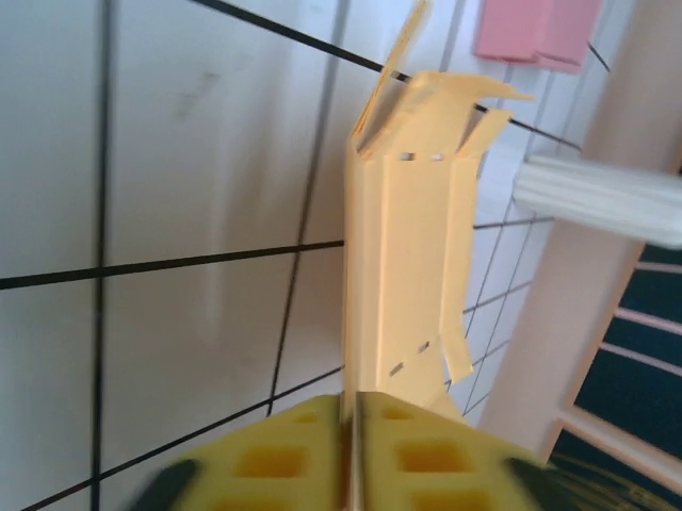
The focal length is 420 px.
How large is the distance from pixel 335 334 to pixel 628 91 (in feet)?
1.797

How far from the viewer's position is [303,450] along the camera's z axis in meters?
0.068

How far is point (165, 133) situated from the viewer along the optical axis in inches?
6.00

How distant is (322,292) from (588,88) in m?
0.454

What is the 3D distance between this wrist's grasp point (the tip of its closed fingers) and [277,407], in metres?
0.187

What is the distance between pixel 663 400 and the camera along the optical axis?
573 millimetres

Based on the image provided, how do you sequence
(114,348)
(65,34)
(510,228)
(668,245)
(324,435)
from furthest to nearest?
(510,228), (668,245), (114,348), (65,34), (324,435)

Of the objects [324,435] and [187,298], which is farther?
[187,298]

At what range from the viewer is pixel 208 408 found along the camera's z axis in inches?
8.66

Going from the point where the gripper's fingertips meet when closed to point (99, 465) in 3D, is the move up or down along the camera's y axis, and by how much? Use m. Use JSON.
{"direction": "down", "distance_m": 0.056}

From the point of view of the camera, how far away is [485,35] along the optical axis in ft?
0.902

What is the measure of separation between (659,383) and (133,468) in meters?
0.659

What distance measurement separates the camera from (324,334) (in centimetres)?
27.5

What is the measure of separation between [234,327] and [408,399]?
16.9 centimetres

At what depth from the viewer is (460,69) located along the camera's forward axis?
0.284m

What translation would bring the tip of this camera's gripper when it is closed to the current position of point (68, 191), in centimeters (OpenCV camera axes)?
(-9.1, -5.7, 4.3)

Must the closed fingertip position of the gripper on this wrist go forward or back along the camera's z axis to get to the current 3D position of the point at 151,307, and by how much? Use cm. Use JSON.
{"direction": "forward", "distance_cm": 8.1}

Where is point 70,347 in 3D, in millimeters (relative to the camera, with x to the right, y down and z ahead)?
(-100, 32, 155)

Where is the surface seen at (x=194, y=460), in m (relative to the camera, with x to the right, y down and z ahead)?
(-0.022, 0.030, 0.062)

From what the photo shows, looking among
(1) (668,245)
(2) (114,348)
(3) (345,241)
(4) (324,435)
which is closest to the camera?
(4) (324,435)

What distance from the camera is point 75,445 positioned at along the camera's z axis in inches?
6.70

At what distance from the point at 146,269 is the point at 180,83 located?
0.236 feet

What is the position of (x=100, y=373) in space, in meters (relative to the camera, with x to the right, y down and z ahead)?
(-0.096, 0.045, 0.167)

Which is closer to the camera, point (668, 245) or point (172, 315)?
point (172, 315)

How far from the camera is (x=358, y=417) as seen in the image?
0.076 m

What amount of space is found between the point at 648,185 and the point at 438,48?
0.247 m
